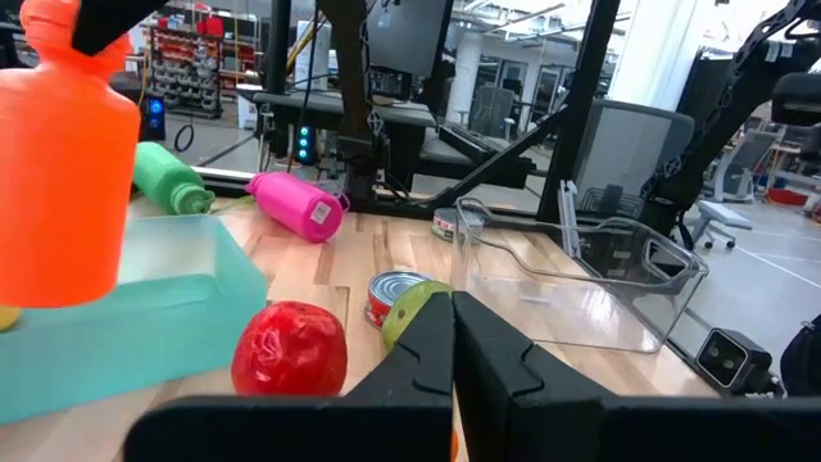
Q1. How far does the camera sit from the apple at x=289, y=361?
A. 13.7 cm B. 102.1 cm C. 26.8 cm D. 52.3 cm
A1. C

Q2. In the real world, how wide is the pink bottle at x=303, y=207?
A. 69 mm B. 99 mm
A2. A

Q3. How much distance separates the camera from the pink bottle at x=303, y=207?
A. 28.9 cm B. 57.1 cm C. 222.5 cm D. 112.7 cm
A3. B

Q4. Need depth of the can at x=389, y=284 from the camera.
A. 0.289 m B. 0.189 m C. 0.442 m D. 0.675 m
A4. C

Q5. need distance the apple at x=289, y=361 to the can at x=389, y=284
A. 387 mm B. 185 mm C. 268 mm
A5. B

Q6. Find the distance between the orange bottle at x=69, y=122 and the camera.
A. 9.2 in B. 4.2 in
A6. A

